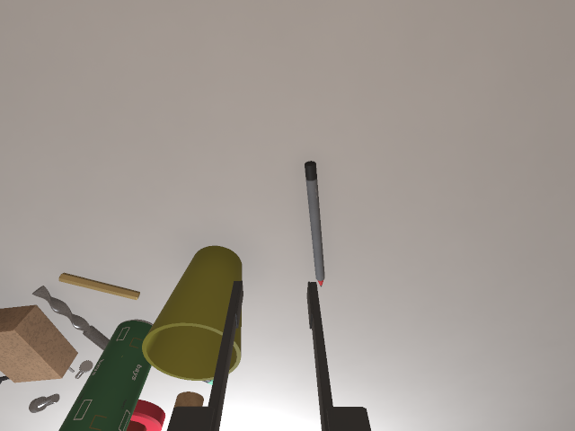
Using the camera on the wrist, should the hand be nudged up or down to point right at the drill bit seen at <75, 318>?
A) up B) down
B)
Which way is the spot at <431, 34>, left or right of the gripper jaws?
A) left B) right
B)
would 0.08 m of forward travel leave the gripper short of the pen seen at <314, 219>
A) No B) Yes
B)
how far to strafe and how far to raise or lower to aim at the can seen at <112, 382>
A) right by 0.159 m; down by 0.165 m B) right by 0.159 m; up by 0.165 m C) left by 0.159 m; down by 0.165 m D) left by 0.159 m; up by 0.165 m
C)
